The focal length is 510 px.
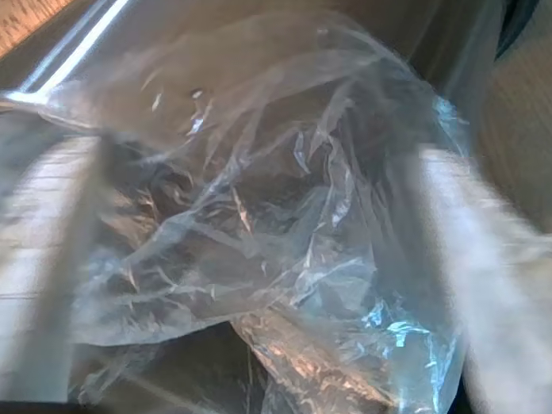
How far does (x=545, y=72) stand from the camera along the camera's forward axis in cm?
38.2

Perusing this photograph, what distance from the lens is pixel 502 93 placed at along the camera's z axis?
1.308 feet

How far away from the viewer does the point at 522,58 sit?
15.03 inches

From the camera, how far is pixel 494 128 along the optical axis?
418mm

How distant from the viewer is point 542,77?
0.38 metres
